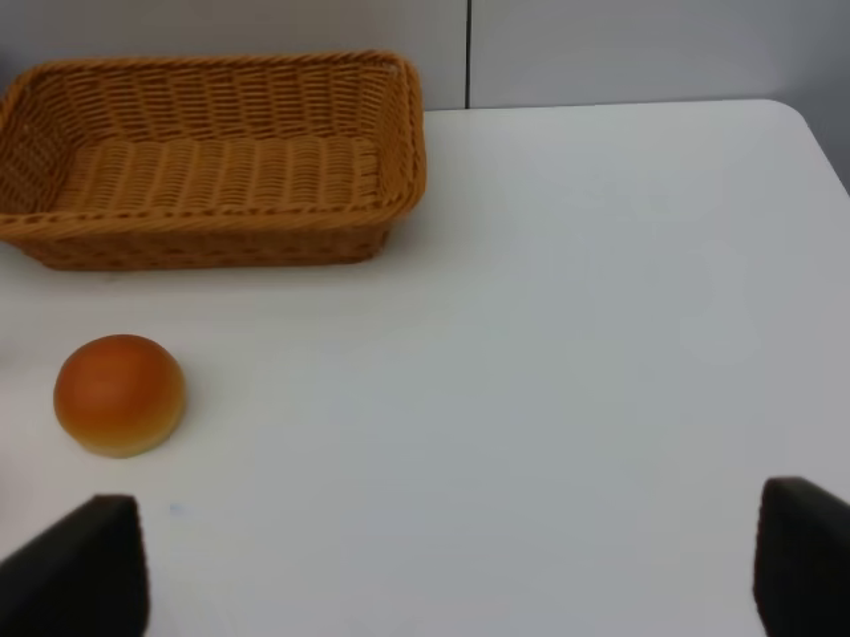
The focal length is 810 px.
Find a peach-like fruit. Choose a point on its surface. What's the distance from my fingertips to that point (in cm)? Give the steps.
Where the fingertips would meet: at (444, 522), depth ≈ 12.0 cm
Peach-like fruit: at (121, 393), depth ≈ 42.5 cm
Forward = object depth - fingertip depth = 42.5 - 12.0 = 30.5 cm
Right of the fingertips ≈ -16.2 cm
Down from the fingertips ≈ 0.8 cm
Straight-line distance = √(forward² + right² + down²) = √(30.5² + (-16.2)² + 0.8²) = 34.5 cm
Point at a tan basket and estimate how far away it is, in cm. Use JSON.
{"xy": [214, 159], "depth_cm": 63.1}
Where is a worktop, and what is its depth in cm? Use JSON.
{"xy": [598, 333], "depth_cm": 51.0}
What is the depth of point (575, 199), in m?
0.601
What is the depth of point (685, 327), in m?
0.514
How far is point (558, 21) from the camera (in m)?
0.628
